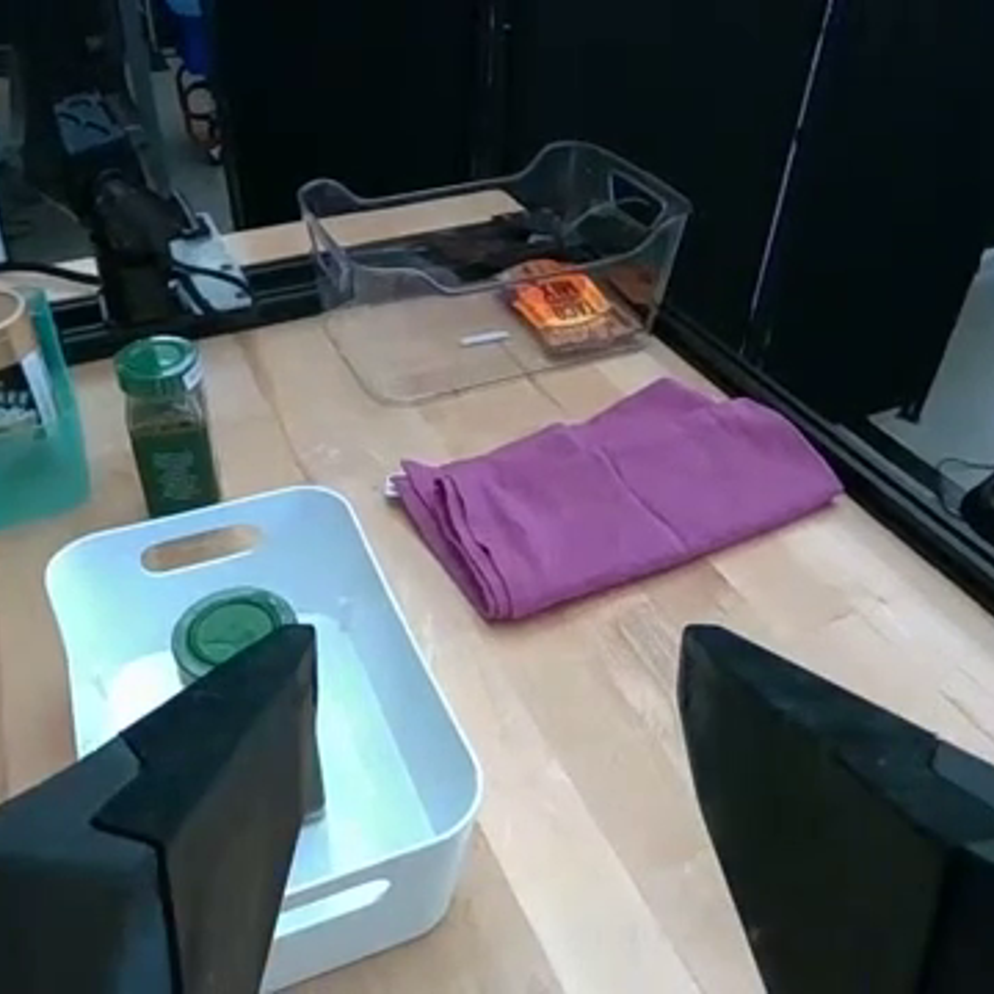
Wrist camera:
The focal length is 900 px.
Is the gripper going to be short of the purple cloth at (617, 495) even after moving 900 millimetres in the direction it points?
Nope.
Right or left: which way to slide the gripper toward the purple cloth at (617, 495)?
Right.
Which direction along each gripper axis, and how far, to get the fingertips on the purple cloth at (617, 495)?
110 millimetres right, then 123 millimetres down, then 397 millimetres forward.
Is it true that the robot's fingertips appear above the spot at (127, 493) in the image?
Nope.
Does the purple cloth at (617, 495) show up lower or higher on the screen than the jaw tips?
Higher.
